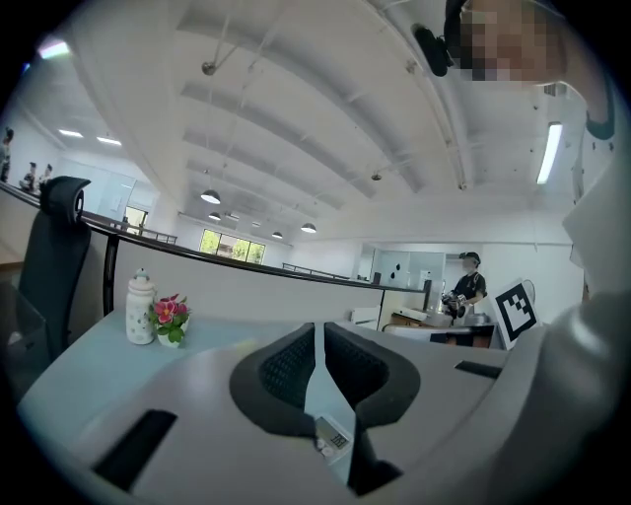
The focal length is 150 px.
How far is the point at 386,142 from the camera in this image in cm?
233.6

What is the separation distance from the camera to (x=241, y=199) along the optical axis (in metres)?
5.447

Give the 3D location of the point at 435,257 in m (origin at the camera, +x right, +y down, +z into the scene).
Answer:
(3.855, 0.239, 4.113)

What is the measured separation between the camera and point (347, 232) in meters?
4.957

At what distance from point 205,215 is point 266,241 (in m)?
2.899

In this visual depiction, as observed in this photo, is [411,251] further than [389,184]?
Yes

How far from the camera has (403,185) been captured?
339.3 cm

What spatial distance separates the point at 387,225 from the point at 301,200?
314.6 cm

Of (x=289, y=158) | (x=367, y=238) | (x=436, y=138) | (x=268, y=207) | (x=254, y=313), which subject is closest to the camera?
(x=254, y=313)

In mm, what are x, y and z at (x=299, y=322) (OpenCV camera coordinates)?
(-96, 392, 767)

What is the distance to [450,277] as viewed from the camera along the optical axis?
3.790 meters

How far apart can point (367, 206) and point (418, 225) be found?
1.816 metres

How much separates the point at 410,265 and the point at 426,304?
2.385 metres

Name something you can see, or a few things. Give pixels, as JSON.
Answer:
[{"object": "calculator", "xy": [331, 435]}]

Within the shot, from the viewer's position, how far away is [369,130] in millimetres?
2084

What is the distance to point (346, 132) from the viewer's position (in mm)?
2383

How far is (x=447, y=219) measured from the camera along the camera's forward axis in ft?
8.931

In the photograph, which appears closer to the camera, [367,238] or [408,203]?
[408,203]
